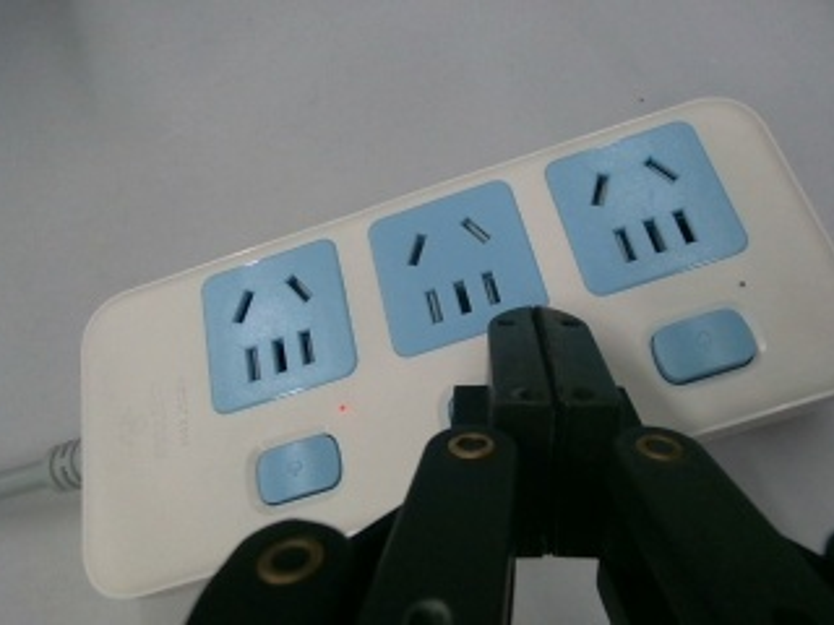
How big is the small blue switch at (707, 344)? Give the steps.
Actual size ≈ 1.8 cm
Edge pixels: (658, 361), (750, 331)
Size in the image = √((750 − 658)² + (361 − 331)²) = 97 px
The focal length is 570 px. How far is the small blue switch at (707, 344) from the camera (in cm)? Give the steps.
Distance from the camera = focal length × actual size / size in the image = 570 × 1.8 / 97 = 10.6 cm
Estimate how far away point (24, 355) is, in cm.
17.4
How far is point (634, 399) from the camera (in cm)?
10.8
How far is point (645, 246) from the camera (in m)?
0.12
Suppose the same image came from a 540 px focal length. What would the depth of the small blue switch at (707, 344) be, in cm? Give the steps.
Distance from the camera = focal length × actual size / size in the image = 540 × 1.8 / 97 = 10.0 cm
